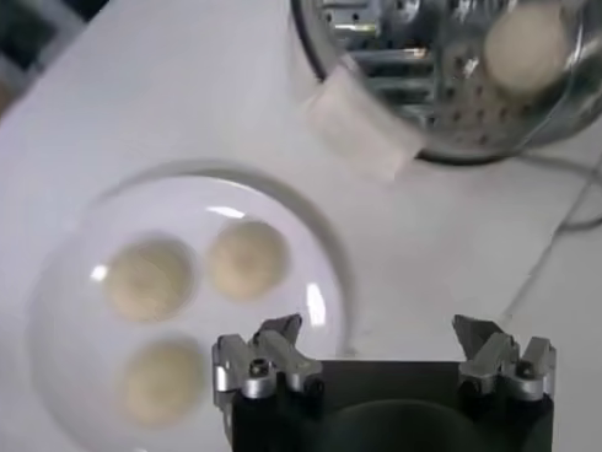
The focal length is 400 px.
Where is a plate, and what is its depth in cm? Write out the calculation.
Pixel: (86, 343)
Edges: (53, 417), (294, 213)
Span in the image = sqrt((294 - 53)^2 + (417 - 213)^2) = 316 px
True span: about 31.4 cm
Distance = focal length * true span / span in the image = 400 * 31.4 / 316 = 39.7 cm
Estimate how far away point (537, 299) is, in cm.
51.9
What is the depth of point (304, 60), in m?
0.464
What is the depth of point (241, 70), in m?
0.450
